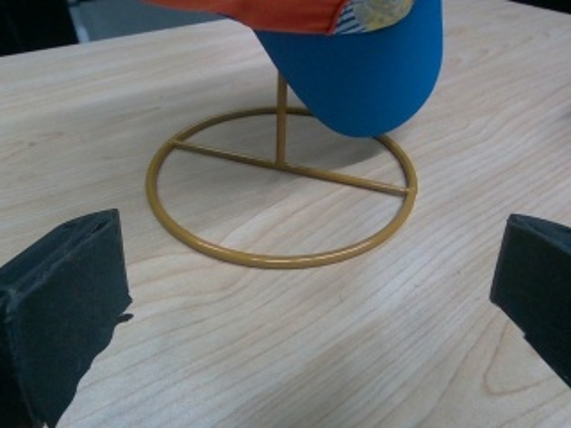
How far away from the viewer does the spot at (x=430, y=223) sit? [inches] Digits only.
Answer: 8.1
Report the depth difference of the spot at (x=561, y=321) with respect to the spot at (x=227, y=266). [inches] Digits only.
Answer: -4.1
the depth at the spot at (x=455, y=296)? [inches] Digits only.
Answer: 6.7
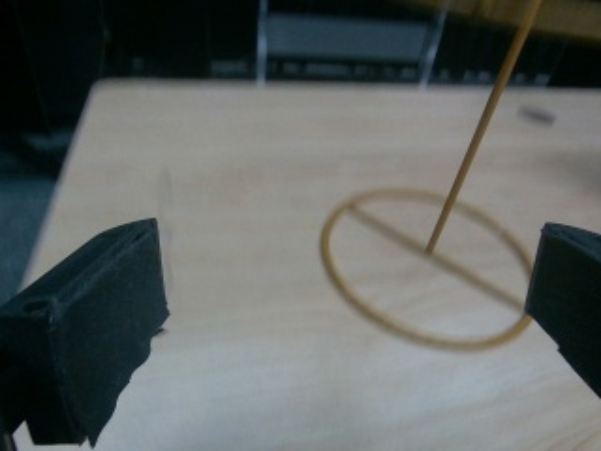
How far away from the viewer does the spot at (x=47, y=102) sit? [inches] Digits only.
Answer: 50.2
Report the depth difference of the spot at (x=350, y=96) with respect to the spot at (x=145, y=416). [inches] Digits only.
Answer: 12.8
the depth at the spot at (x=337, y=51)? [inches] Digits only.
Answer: 68.9
